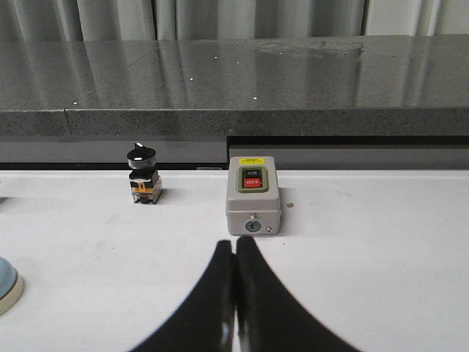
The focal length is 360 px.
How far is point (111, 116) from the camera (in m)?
0.50
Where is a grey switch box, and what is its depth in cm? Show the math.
Pixel: (253, 194)
Edges: (226, 196), (279, 196)
Size in pixels = 279 − 226 = 53 px
True size ≈ 5.6 cm
Depth = focal length × true size / size in pixels = 360 × 5.6 / 53 = 38.0 cm
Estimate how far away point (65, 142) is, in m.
0.53
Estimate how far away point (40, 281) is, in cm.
34.8
